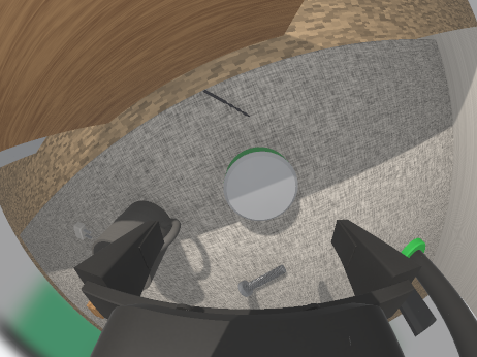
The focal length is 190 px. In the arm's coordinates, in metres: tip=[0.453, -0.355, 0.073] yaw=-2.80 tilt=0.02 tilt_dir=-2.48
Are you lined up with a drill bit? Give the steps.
Drill bit: at (224, 101)
Going straight down, the gripper lands at: (245, 173)
Error right in the picture ≈ -0.022 m
Error up in the picture ≈ 0.077 m
Picture right, in the arm's axes = (cos(yaw), sin(yaw)) = (cos(-2.80), sin(-2.80)) = (-0.942, -0.335)
Picture up, in the arm's axes = (-sin(yaw), cos(yaw)) = (0.335, -0.942)
Move = error right · picture right + error up · picture up = -0.022 · (-0.942, -0.335) + 0.077 · (0.335, -0.942) = (0.047, -0.065) m
New position = tip + move = (0.453, -0.355) + (0.047, -0.065) = (0.500, -0.420) m
Distance to move = √(0.047² + (-0.065)²) = 0.080 m
Lined up (within 0.02 m)? 0.080 ≥ 0.02, so no
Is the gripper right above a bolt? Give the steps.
Bolt: at (248, 287)
Going straight down, the gripper lands at: (245, 173)
Error right in the picture ≈ 0.003 m
Error up in the picture ≈ -0.208 m
Picture right, in the arm's axes = (cos(yaw), sin(yaw)) = (cos(-2.80), sin(-2.80)) = (-0.942, -0.335)
Picture up, in the arm's axes = (-sin(yaw), cos(yaw)) = (0.335, -0.942)
Move = error right · picture right + error up · picture up = 0.003 · (-0.942, -0.335) + (-0.208) · (0.335, -0.942) = (-0.073, 0.195) m
New position = tip + move = (0.453, -0.355) + (-0.073, 0.195) = (0.380, -0.160) m
Distance to move = √((-0.073)² + 0.195²) = 0.208 m
Lined up (within 0.02 m)? 0.208 ≥ 0.02, so no
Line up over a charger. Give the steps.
Charger: at (82, 231)
Going straight down, the gripper lands at: (245, 173)
Error right in the picture ≈ -0.310 m
Error up in the picture ≈ -0.112 m
Picture right, in the arm's axes = (cos(yaw), sin(yaw)) = (cos(-2.80), sin(-2.80)) = (-0.942, -0.335)
Picture up, in the arm's axes = (-sin(yaw), cos(yaw)) = (0.335, -0.942)
Move = error right · picture right + error up · picture up = -0.310 · (-0.942, -0.335) + (-0.112) · (0.335, -0.942) = (0.255, 0.209) m
New position = tip + move = (0.453, -0.355) + (0.255, 0.209) = (0.708, -0.146) m
Distance to move = √(0.255² + 0.209²) = 0.330 m
Already lined up (within 0.02 m)? 0.330 ≥ 0.02, so no
